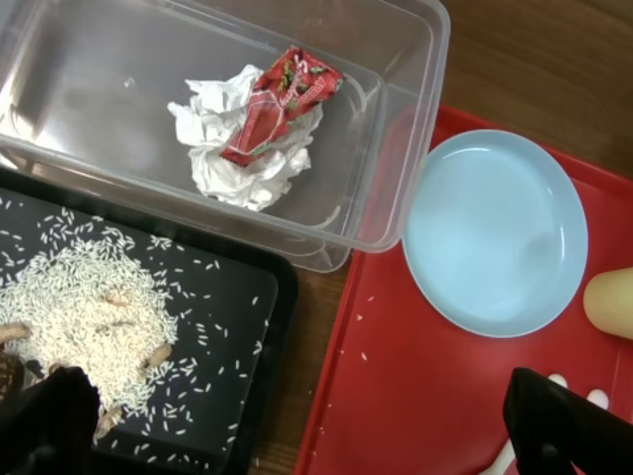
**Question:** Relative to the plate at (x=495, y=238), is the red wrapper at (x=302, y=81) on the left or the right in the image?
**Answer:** Left.

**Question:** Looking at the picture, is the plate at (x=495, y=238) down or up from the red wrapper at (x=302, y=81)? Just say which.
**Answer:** Down.

